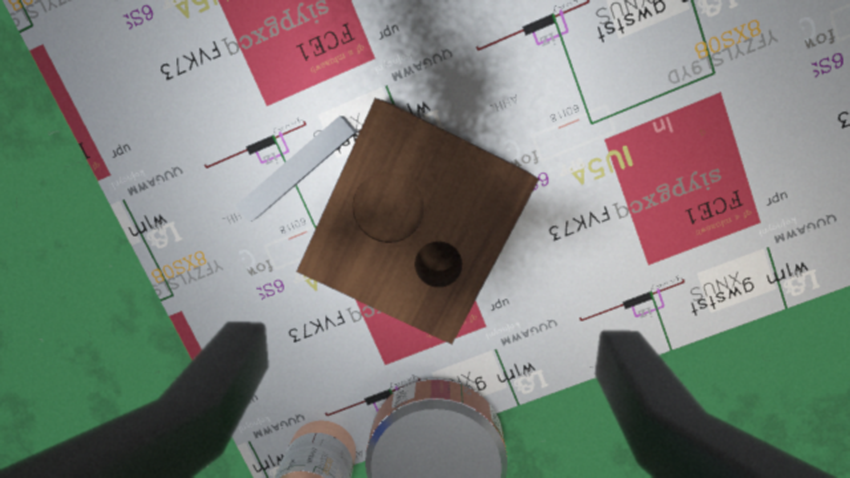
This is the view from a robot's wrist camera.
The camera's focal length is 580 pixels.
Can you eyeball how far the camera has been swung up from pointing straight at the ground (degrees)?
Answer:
12°.
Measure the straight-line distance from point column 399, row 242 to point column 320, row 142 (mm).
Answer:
73 mm.
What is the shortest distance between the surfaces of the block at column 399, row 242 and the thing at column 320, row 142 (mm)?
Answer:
5 mm.
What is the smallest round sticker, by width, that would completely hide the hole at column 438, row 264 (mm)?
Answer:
25 mm.
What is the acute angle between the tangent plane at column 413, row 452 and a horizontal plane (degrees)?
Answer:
0°.
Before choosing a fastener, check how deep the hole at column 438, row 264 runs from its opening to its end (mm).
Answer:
35 mm.
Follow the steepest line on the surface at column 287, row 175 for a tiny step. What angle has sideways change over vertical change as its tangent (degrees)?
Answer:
89°.
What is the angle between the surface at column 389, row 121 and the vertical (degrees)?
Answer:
90°.
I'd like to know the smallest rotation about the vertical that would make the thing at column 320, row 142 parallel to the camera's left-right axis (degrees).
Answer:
40°.
